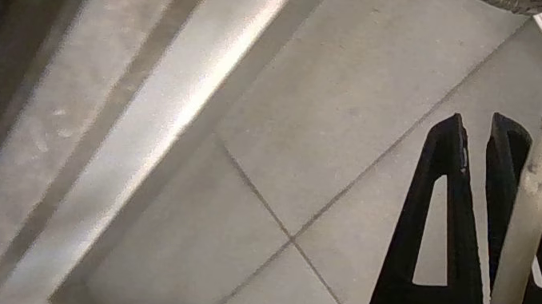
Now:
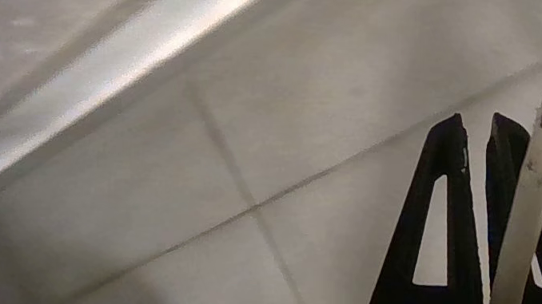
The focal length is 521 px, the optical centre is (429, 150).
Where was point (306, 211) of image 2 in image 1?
[337, 231]
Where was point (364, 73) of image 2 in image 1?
[355, 93]
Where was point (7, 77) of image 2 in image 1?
[59, 160]
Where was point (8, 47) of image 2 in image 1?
[54, 135]
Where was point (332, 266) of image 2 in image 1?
[371, 277]
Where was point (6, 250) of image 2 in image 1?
out of view
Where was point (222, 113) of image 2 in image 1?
[249, 160]
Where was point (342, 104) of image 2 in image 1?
[344, 126]
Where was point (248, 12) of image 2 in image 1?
[246, 65]
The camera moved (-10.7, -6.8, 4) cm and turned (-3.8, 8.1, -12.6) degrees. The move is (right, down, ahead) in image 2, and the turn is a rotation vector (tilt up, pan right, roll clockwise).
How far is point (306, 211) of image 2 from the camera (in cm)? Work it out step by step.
In image 1: (337, 231)
Lens distortion: small
With the camera's turn undone = (337, 231) rotated by (3.8, -8.1, 12.6) degrees = (248, 168)
Disparity in x = 248 - 306 = -58 px
Pixels from centre = 248 - 429 = -181 px
Depth = (focal length × move right - pixels from centre × move ahead) / disparity = (521 × (-10.7) - (-181) × 4) / (-58) = (-5574.7 - (-724)) / (-58) = -4850.7 / (-58) = 83.6 cm
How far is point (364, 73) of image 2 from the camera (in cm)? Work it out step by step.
In image 1: (355, 93)
Lens distortion: small
With the camera's turn undone = (355, 93) rotated by (3.8, -8.1, 12.6) degrees = (296, 32)
Disparity in x = 296 - 364 = -68 px
Pixels from centre = 296 - 429 = -133 px
Depth = (focal length × move right - pixels from centre × move ahead) / disparity = (521 × (-10.7) - (-133) × 4) / (-68) = (-5574.7 - (-532)) / (-68) = -5042.7 / (-68) = 74.2 cm
